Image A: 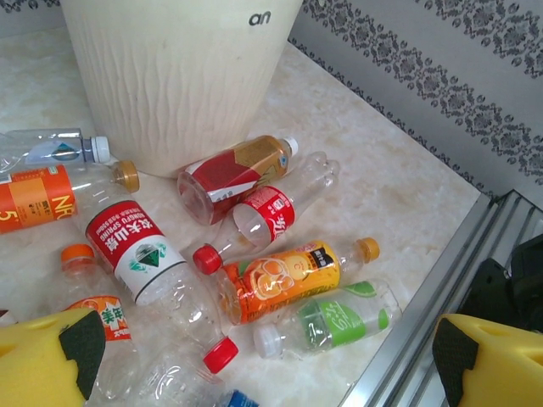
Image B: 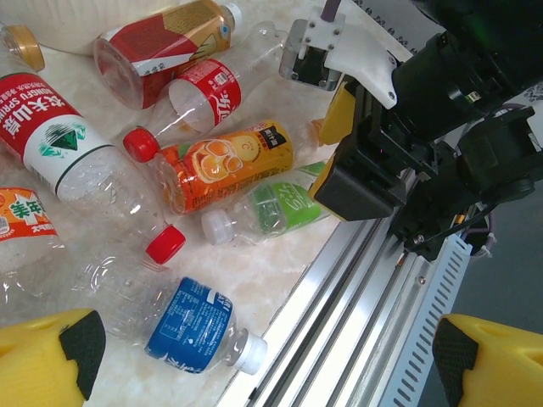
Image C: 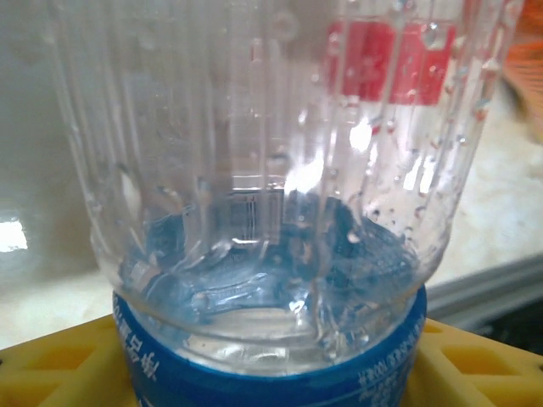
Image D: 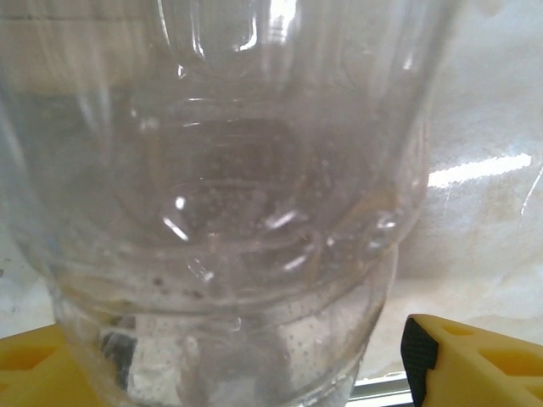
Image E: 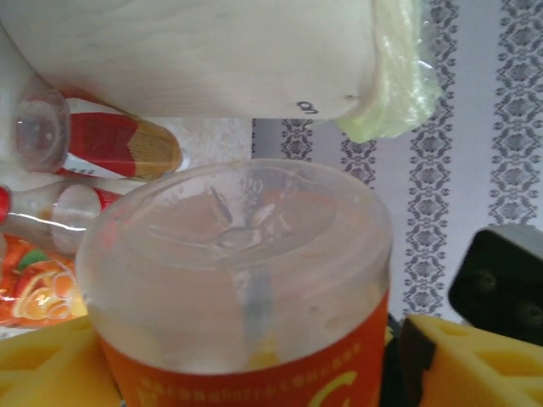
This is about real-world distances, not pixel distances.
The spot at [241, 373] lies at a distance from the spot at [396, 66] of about 17.5 cm.
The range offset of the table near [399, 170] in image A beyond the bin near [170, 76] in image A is 28.1 cm.
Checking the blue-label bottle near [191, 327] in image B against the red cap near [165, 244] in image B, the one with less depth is the blue-label bottle.
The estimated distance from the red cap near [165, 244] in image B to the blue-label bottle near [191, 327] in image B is 7.2 cm.
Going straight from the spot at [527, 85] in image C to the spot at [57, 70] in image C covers 16.7 cm.
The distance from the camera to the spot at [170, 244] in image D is 10.0 cm.
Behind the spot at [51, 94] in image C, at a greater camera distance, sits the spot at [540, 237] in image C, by 16.2 cm.
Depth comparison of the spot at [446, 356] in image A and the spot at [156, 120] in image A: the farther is the spot at [156, 120] in image A.
